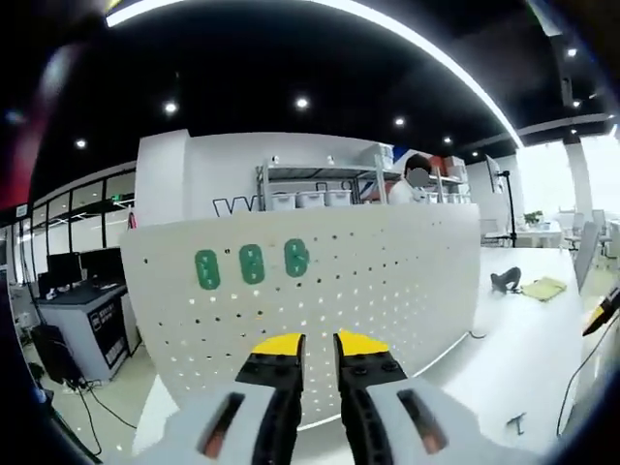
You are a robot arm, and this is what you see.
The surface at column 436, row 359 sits 0.4 m from the camera.
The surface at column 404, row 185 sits 1.6 m from the camera.
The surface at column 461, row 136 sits 3.5 m from the camera.
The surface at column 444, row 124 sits 3.1 m from the camera.
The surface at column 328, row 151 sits 3.0 m from the camera.
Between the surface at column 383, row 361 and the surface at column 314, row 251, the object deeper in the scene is the surface at column 314, row 251.
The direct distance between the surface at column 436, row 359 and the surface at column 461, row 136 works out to 5.2 m.
